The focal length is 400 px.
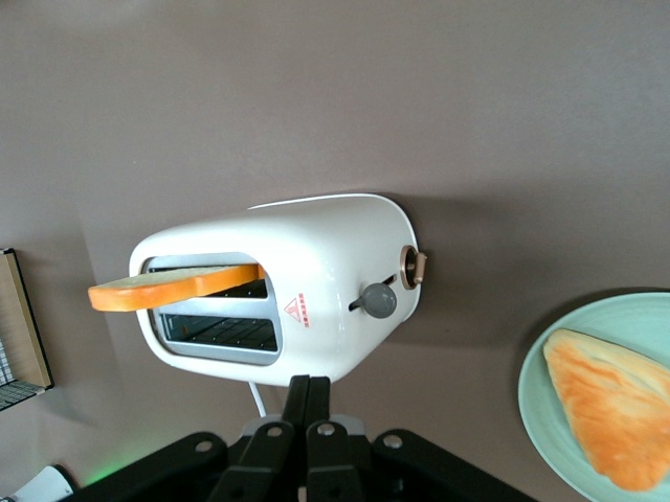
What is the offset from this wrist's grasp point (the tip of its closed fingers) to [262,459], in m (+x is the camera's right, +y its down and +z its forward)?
(-0.009, -0.004, -0.059)

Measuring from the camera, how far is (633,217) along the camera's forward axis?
0.30 m

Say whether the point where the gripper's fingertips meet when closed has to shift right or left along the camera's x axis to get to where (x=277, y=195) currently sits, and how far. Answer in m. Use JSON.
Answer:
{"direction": "left", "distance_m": 0.060}

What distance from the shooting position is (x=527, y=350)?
36.1 centimetres

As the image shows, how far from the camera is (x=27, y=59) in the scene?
642 millimetres

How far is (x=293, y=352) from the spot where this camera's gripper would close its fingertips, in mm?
129

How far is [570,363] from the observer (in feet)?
1.01

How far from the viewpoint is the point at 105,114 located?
1.894ft

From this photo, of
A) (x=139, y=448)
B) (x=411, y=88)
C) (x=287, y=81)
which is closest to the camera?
(x=411, y=88)

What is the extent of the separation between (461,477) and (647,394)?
28.2 cm

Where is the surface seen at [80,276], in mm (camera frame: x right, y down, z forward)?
(-460, 44, 708)

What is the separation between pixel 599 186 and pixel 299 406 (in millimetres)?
296

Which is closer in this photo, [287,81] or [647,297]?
[647,297]

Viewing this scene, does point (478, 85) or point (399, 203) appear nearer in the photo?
point (478, 85)

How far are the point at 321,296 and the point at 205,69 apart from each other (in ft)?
1.16

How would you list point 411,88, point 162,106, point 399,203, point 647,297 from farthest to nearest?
1. point 162,106
2. point 399,203
3. point 411,88
4. point 647,297

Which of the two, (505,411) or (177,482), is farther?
(505,411)

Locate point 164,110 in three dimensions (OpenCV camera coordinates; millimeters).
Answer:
(-225, -183, 517)

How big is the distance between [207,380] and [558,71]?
56.7 centimetres

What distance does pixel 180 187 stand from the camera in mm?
533

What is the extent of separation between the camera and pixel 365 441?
109mm

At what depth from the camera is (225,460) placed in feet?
0.36

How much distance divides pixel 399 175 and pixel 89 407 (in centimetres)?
79.5

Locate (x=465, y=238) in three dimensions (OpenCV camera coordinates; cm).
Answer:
(11.4, -1.2, 36.6)

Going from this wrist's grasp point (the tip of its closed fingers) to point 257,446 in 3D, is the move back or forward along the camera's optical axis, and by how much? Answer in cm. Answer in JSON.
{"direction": "back", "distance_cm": 5.3}

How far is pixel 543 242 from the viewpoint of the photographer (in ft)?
1.10

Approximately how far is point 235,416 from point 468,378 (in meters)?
0.35
